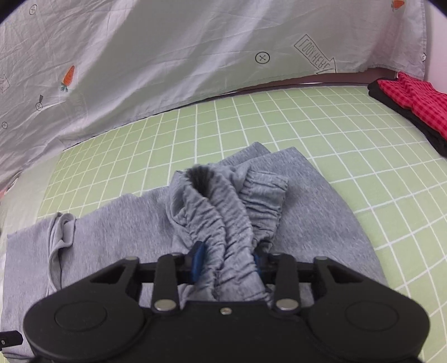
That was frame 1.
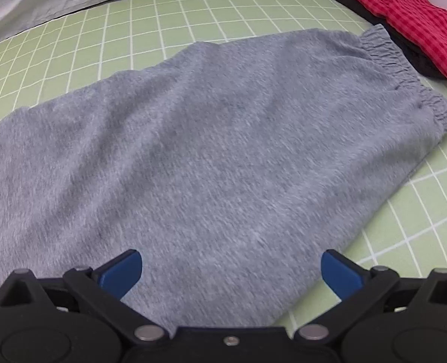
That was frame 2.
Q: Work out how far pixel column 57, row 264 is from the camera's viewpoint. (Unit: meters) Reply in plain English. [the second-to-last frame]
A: Roughly 0.201 m from the viewpoint.
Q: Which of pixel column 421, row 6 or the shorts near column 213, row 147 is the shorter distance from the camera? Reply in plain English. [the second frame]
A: It looks like the shorts near column 213, row 147 is nearer.
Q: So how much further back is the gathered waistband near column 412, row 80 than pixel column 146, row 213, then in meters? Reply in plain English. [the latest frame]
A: Depth difference is 0.061 m.
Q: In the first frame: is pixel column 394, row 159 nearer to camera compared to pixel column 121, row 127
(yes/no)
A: Yes
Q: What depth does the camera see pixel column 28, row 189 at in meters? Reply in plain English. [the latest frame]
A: It's 0.212 m away.
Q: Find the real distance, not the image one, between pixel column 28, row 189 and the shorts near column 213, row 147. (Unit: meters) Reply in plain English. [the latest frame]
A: It comes to 0.174 m.
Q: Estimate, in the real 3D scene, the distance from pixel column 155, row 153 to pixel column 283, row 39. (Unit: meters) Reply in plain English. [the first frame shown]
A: Roughly 0.335 m.
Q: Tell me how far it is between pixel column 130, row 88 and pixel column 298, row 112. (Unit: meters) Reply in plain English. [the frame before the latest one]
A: About 0.373 m apart.
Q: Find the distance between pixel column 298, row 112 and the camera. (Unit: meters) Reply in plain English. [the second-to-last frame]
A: Depth: 0.352 m.
